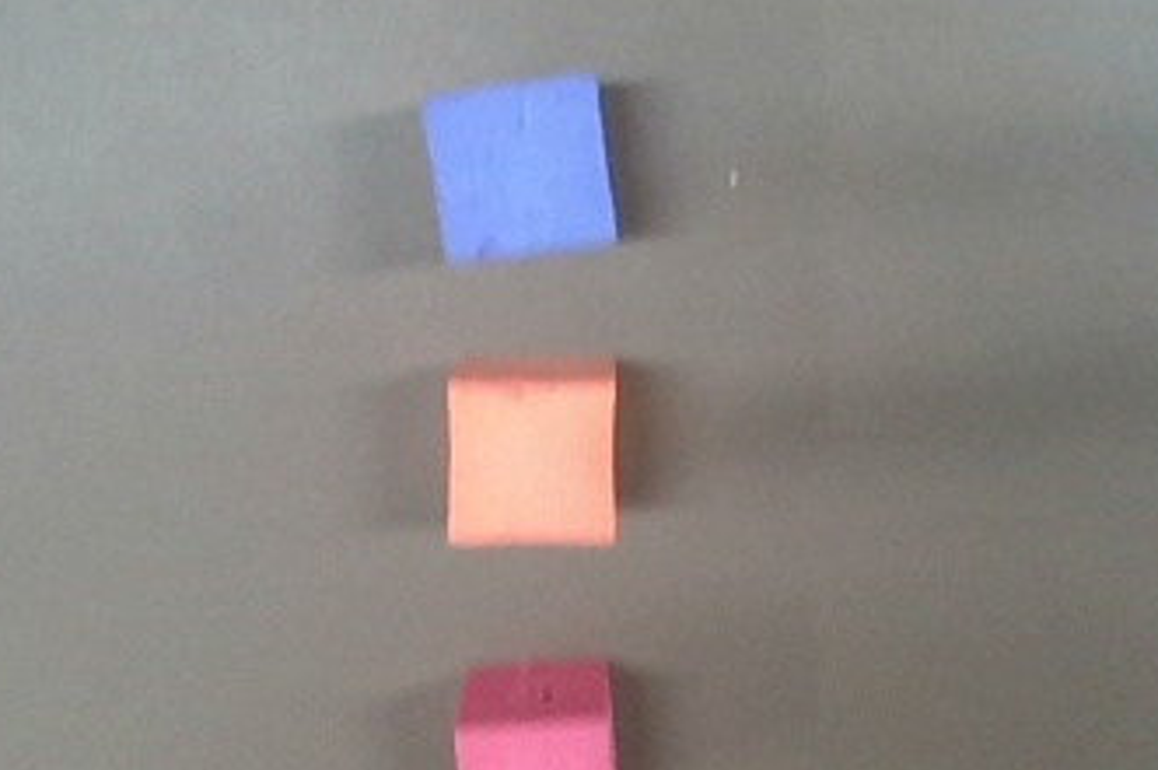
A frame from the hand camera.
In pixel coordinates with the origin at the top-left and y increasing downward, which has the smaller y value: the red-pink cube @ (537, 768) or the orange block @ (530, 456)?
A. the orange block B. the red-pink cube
A
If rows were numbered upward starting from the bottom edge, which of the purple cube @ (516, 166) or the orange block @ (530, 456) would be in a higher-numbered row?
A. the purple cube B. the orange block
A
